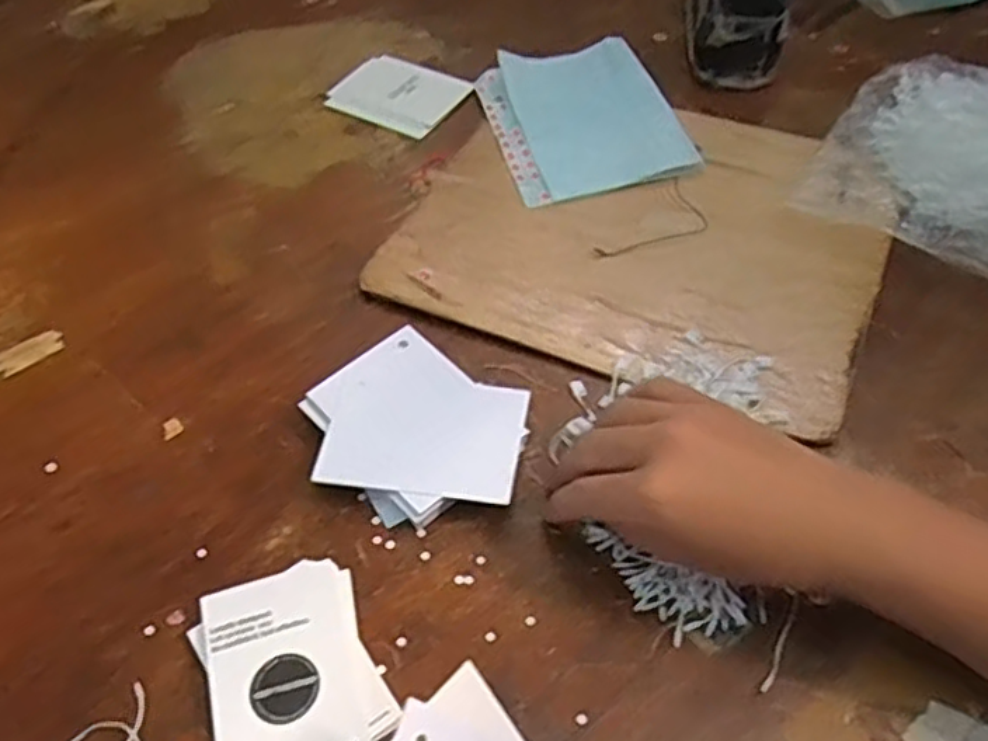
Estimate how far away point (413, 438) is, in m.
0.439
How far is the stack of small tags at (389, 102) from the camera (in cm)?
64.7
